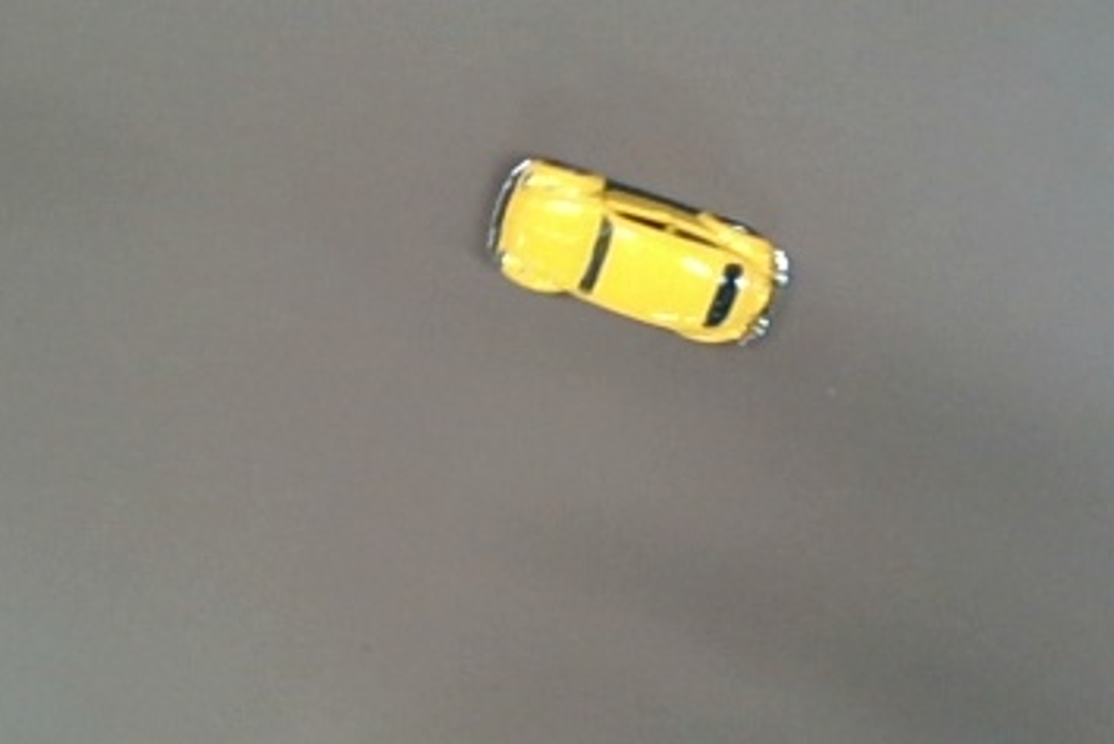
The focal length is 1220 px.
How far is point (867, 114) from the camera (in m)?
0.452
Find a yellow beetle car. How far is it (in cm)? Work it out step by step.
Position in the image: (644, 258)
Edge pixels: (493, 209), (774, 299)
Span in pixels = √((774 - 493)² + (299 - 209)²) = 295 px
Physical span ≈ 11.2 cm
Distance = focal length · physical span / span in pixels = 1220 · 11.2 / 295 = 46.3 cm
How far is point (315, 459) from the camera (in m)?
0.516
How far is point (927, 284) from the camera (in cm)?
47.3
